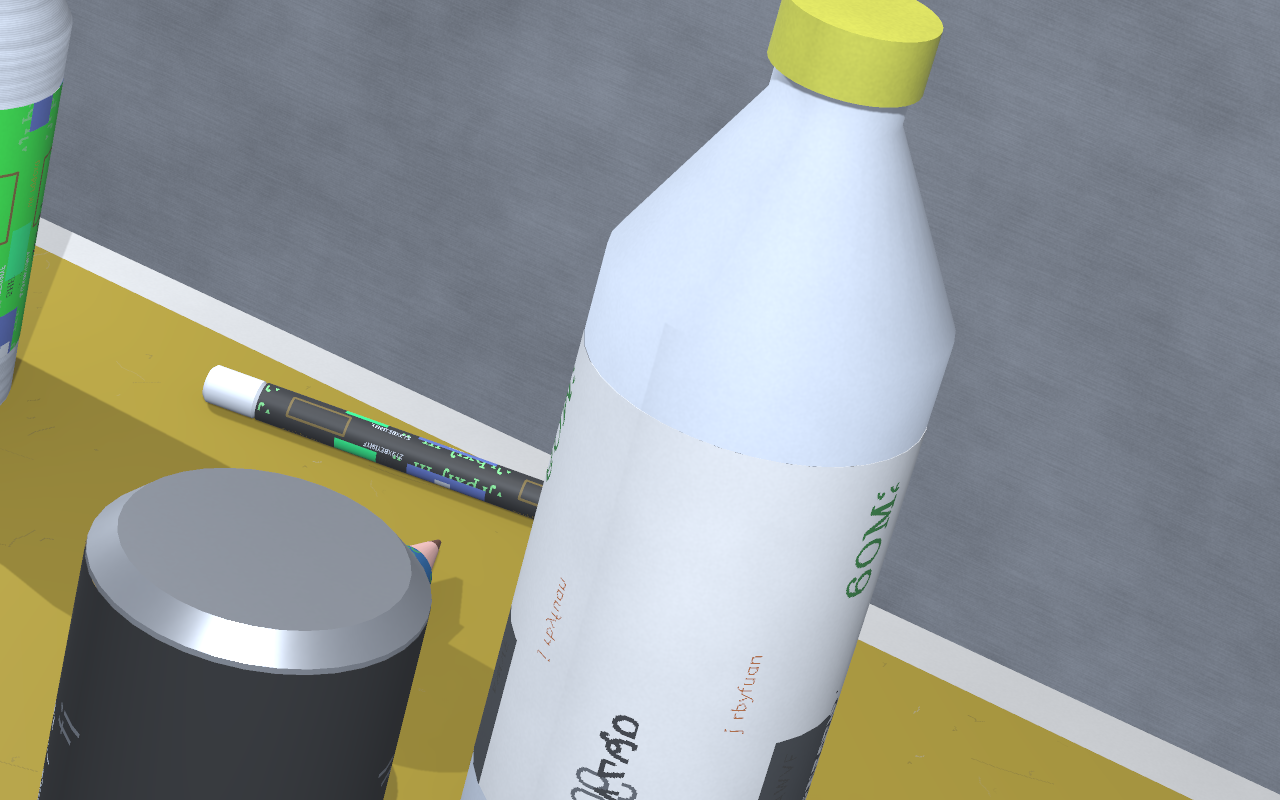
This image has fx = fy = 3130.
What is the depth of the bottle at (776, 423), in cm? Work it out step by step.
True size ≈ 6.8 cm
Edge pixels: (573, 369), (915, 460)
Apparent size = √((915 - 573)² + (460 - 369)²) = 354 px
Depth = focal length × true size / apparent size = 3130 × 6.8 / 354 = 60.1 cm
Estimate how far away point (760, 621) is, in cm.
59.6
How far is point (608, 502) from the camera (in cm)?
59.4
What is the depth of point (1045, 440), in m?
1.12
